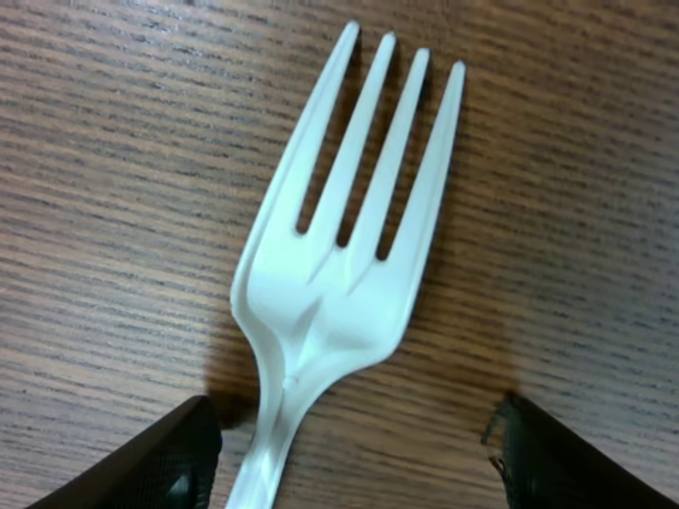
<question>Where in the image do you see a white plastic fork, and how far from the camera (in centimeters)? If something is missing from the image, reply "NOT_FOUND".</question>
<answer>(340, 269), 8.3 cm</answer>
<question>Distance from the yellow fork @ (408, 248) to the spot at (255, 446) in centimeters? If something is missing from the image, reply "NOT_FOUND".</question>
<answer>NOT_FOUND</answer>
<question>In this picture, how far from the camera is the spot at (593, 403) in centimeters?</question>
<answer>9.2 cm</answer>
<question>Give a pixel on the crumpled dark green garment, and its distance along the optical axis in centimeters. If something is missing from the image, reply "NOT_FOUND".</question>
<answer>NOT_FOUND</answer>
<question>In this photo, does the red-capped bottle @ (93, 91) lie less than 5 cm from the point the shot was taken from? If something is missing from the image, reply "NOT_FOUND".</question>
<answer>NOT_FOUND</answer>
